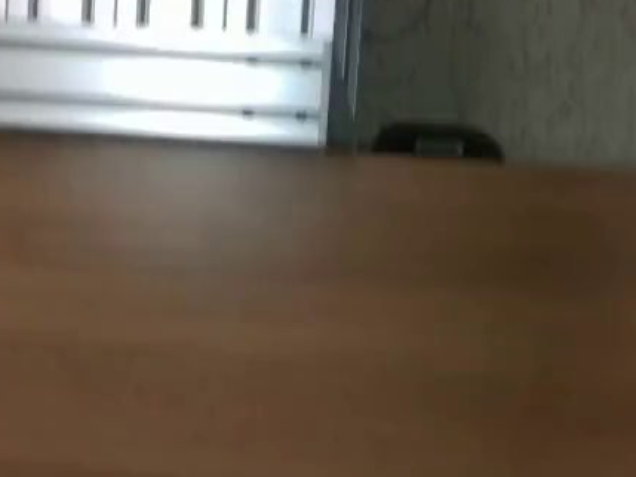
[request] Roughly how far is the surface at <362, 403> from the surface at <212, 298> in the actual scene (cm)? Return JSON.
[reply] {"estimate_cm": 11.2}
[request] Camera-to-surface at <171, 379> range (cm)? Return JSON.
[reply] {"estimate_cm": 56.3}
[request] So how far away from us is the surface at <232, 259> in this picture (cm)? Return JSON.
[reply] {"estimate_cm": 55.6}
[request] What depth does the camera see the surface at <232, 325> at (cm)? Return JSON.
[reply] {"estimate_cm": 55.9}
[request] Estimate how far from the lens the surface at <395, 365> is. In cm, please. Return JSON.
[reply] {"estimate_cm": 55.5}
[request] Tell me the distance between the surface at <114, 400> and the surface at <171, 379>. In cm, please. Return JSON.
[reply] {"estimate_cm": 3.7}
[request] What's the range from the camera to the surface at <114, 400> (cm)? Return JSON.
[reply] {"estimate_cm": 56.6}
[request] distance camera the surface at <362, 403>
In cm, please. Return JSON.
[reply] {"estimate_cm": 55.8}
